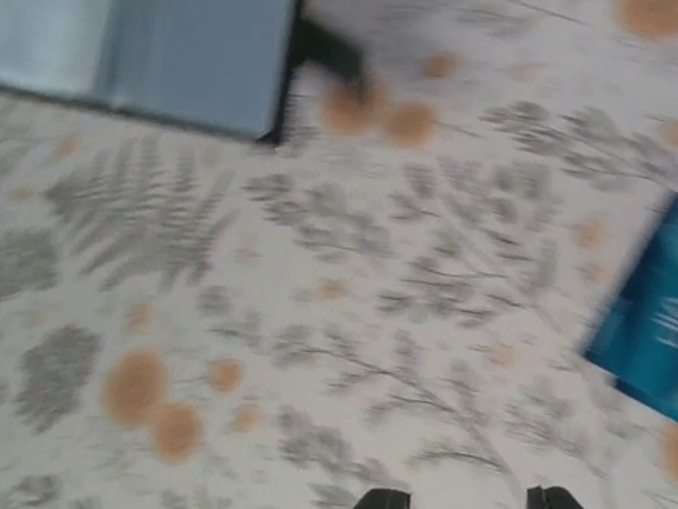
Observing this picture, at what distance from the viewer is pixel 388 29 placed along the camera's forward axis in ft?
1.282

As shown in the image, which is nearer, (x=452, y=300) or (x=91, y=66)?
(x=91, y=66)

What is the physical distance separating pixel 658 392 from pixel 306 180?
0.216m

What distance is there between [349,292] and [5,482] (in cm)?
22.2

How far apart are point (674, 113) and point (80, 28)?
24.6 centimetres

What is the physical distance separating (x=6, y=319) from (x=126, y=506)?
0.160 metres

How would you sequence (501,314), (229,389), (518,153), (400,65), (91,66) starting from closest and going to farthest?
(91,66)
(501,314)
(518,153)
(229,389)
(400,65)

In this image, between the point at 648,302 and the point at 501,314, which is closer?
the point at 648,302

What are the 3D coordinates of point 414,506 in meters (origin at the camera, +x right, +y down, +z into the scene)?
(0.032, 0.108, 0.277)

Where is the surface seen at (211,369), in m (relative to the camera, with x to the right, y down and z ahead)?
(-0.064, 0.060, 0.356)

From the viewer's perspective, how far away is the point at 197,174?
0.416 meters

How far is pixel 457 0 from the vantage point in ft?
1.231

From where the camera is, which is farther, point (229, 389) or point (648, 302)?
point (229, 389)

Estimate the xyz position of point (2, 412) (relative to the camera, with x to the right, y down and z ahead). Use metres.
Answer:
(-0.190, 0.092, 0.414)

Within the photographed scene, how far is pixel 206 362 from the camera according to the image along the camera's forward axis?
359 millimetres

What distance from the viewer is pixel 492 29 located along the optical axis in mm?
356

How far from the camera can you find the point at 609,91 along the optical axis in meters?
0.308

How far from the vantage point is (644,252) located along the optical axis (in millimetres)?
270

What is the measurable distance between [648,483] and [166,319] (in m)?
0.263

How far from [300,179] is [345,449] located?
15.2 cm

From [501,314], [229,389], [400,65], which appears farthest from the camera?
[400,65]

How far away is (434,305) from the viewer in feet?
1.015

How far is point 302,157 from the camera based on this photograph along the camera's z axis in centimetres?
38.3
